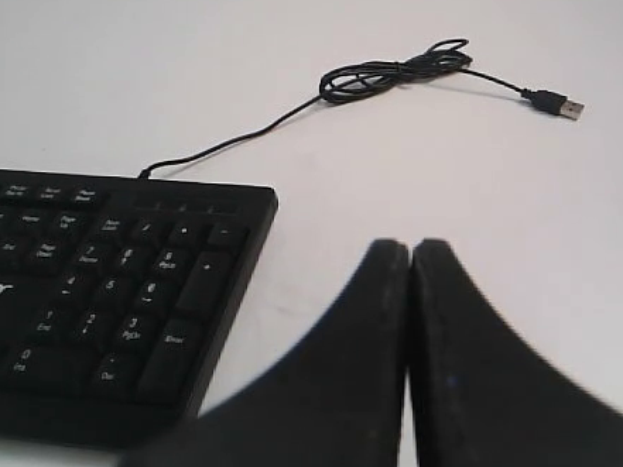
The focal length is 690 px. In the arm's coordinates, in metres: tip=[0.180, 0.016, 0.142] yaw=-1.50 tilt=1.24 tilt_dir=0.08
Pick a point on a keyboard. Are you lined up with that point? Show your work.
Keyboard: pixel (92, 294)
Spot straight below the gripper: below the image
Offset right in the image ≈ -0.143 m
Offset up in the image ≈ 0.127 m
Image right, in the arm's axes = (cos(yaw), sin(yaw)) = (cos(-1.50), sin(-1.50)) = (0.071, -0.997)
Image up, in the arm's axes = (-sin(yaw), cos(yaw)) = (0.997, 0.071)
Move = offset right × image right + offset up × image up = -0.143 × (0.071, -0.997) + 0.127 × (0.997, 0.071) = (0.116, 0.152) m
Target = tip + move = (0.180, 0.016) + (0.116, 0.152) = (0.296, 0.168) m
Distance to move = √(0.116² + 0.152²) = 0.191 m
Lined up (within 0.02 m)? 0.191 ≥ 0.02, so no
